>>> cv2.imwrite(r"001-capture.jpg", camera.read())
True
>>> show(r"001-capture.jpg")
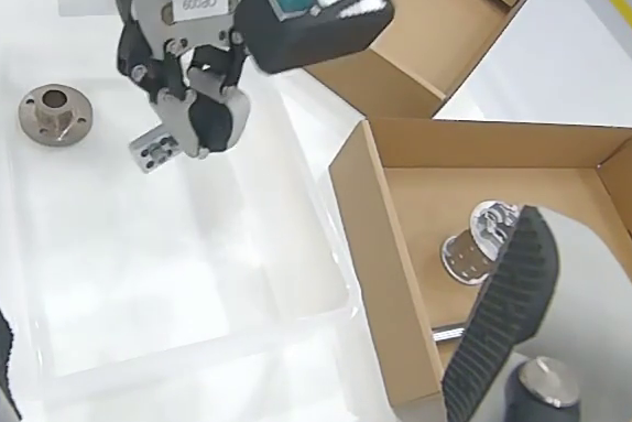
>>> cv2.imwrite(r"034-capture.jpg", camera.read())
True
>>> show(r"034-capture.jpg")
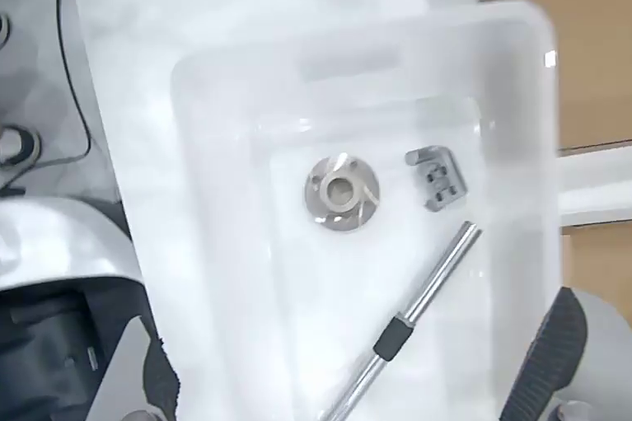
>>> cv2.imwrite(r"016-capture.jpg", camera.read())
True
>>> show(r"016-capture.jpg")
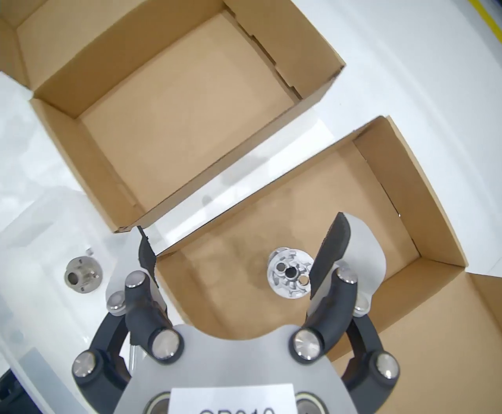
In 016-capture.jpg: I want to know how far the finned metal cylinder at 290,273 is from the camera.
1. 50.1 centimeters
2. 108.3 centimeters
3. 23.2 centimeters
3.
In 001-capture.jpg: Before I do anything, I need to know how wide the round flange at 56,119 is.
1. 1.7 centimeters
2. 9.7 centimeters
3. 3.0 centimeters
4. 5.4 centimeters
4.
